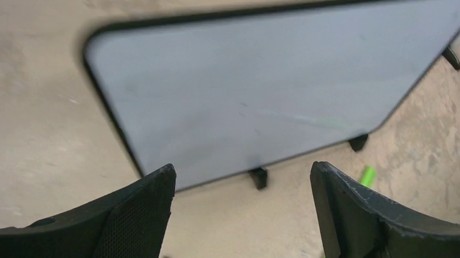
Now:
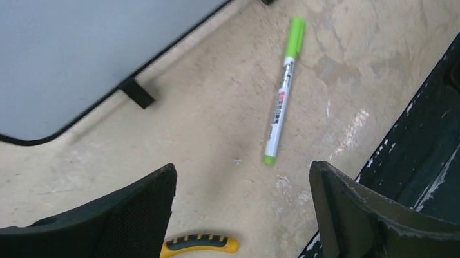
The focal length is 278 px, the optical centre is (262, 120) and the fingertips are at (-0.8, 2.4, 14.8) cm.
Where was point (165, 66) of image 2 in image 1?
[281, 166]
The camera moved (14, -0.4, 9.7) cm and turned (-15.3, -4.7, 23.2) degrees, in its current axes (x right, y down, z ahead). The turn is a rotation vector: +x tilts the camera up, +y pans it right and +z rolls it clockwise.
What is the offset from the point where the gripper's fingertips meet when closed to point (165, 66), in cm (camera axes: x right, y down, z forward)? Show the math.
Same point in image 1: (281, 166)
Lens distortion: small
Corrected for the turn = (281, 166) rotated by (15.3, 4.7, -23.2) degrees = (305, 77)
Disparity in x = 305 − 165 = 140 px
Pixels from centre = 305 − 262 = 43 px
Depth = (focal length × move right − pixels from centre × move ahead) ÷ disparity = (278 × 14 − 43 × 9.7) ÷ 140 = (3892 − 417.1) ÷ 140 = 3474.9 ÷ 140 = 24.8 cm
Right of the camera ≈ -8.8 cm
Down from the camera ≈ -4.9 cm
From the fingertips = (right, down, depth) − fingertips = (-8.8, -4.9, 24.8) − (-0.8, 2.4, 14.8) = (-8.0, -7.3, 10.0) cm
Between the fingers? no
